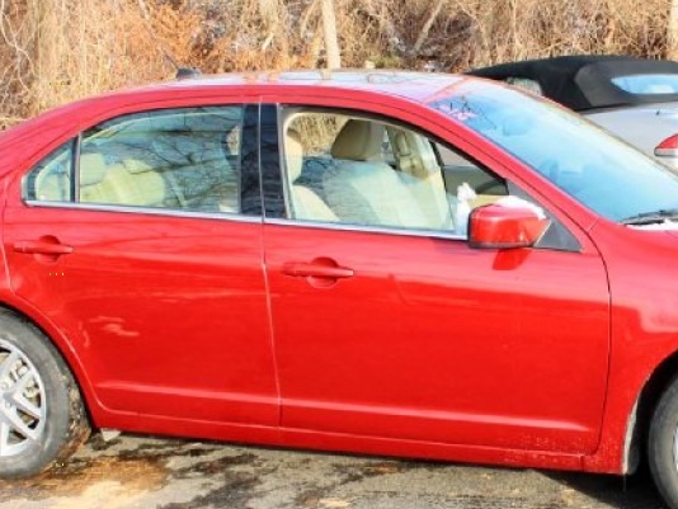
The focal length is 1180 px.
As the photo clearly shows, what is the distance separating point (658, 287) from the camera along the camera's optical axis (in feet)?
12.7

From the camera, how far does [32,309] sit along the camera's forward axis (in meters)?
4.80

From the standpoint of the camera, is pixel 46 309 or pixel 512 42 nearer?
pixel 46 309

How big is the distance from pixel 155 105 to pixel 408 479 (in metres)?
1.78

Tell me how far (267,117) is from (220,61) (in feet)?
47.0

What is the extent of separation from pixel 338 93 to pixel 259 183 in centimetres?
45

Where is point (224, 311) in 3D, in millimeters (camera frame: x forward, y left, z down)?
(4438, 425, 214)

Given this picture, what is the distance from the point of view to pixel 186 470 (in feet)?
16.0

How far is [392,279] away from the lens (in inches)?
164

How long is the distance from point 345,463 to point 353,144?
1.31m

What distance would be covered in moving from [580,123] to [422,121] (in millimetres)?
1046

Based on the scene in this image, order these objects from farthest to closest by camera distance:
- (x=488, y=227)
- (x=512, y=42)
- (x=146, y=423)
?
1. (x=512, y=42)
2. (x=146, y=423)
3. (x=488, y=227)

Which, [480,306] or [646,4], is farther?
[646,4]

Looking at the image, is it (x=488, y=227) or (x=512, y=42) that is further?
(x=512, y=42)

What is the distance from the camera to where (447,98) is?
4601 mm

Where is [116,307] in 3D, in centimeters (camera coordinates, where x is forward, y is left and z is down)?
(464, 86, 21)

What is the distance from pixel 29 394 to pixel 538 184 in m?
2.27

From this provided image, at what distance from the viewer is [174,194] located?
15.2 ft

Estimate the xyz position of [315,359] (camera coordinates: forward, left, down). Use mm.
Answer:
(4328, 85, 387)

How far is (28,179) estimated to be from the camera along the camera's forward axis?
4.88 m

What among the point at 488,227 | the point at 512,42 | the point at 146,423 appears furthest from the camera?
the point at 512,42

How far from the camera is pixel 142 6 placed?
14.2 m

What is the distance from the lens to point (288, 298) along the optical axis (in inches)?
170
